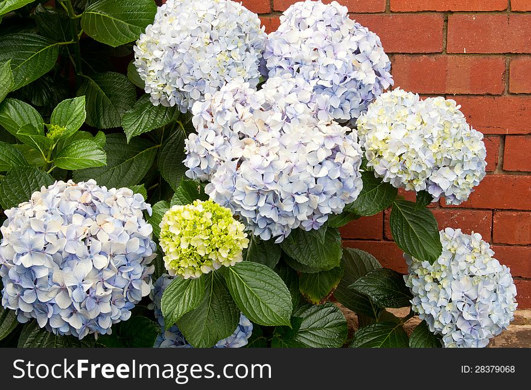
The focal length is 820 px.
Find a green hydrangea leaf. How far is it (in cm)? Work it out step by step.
Location: (121, 162)
Endpoints: (76, 181), (157, 146)
Size in pixels = √((157 - 76)² + (181 - 146)²) = 88 px
Actual size ≈ 15.2 cm
Distance from the camera = focal length × actual size / size in pixels = 820 × 15.2 / 88 = 141.6 cm
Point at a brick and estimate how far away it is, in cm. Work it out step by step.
Location: (449, 74)
Endpoints: (393, 72), (504, 76)
Size in pixels = √((504 - 393)² + (76 - 72)²) = 111 px
Actual size ≈ 21.7 cm
Distance from the camera = focal length × actual size / size in pixels = 820 × 21.7 / 111 = 160.3 cm
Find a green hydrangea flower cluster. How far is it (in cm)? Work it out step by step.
Location: (201, 238)
Endpoints: (160, 243), (245, 233)
Size in pixels = √((245 - 160)² + (243 - 233)²) = 86 px
Actual size ≈ 11.0 cm
Distance from the camera = focal length × actual size / size in pixels = 820 × 11.0 / 86 = 104.9 cm
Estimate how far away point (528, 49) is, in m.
1.566
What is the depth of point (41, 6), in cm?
155.6
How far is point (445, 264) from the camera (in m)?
1.332
